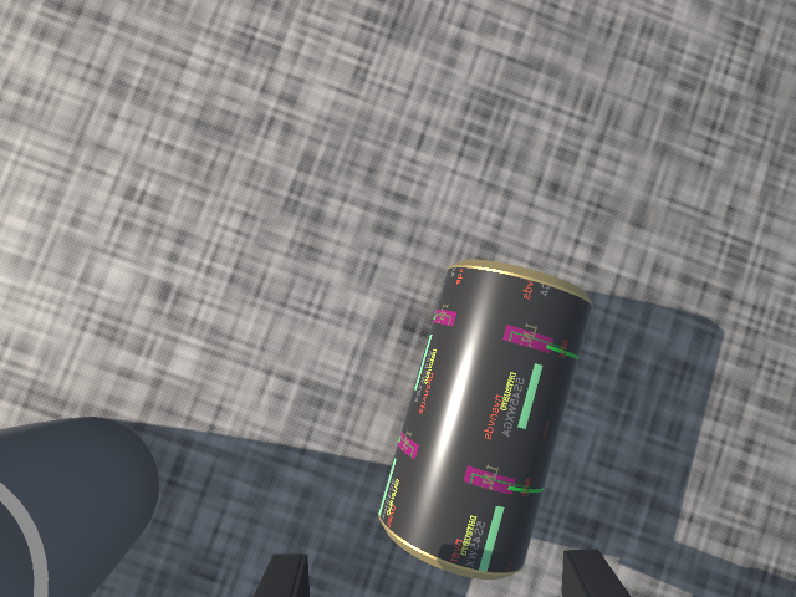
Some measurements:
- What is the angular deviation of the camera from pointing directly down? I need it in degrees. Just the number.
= 5
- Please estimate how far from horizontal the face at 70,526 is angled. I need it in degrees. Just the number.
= 89
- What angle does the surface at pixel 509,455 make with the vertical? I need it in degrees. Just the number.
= 80
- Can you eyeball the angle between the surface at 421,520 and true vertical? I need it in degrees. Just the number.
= 54
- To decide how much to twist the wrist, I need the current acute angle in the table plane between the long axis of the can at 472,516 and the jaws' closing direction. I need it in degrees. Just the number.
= 73
